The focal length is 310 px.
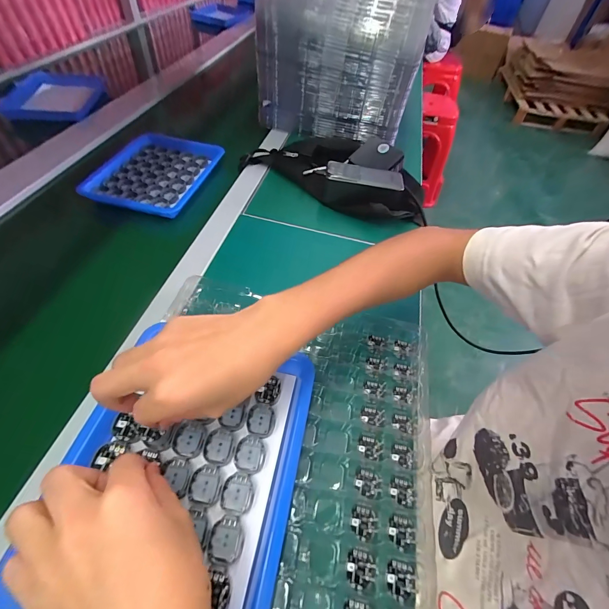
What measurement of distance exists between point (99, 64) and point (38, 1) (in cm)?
19.6

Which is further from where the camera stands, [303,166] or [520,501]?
[303,166]

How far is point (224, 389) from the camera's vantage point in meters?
0.20

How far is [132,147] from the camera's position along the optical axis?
594 mm

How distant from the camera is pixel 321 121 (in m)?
0.64

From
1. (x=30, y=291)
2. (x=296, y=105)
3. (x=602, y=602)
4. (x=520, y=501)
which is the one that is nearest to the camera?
(x=602, y=602)

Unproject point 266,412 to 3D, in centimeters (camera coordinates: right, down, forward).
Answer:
(-3.4, 9.8, 28.5)

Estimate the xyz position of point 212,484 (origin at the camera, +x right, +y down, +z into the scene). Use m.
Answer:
(-0.073, 0.142, 0.247)

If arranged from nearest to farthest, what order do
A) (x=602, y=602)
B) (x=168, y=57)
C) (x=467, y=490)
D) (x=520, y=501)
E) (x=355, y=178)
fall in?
(x=602, y=602), (x=520, y=501), (x=467, y=490), (x=355, y=178), (x=168, y=57)

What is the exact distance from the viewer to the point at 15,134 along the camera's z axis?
0.77 meters

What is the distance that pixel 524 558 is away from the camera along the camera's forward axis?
25.7 centimetres

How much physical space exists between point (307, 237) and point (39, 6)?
0.97 meters

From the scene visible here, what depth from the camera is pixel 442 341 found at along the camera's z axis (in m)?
1.16

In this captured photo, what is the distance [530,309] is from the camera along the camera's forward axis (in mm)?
263

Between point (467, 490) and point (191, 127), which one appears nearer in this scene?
point (467, 490)

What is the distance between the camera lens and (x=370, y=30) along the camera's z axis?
0.51m

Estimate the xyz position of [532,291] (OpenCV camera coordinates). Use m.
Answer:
(0.187, -0.011, 0.256)

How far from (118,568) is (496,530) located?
0.31 m

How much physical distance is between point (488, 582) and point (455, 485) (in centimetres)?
8.2

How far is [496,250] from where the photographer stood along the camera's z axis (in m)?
0.28

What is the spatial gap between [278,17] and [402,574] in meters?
0.76

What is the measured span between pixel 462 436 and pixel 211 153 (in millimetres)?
598
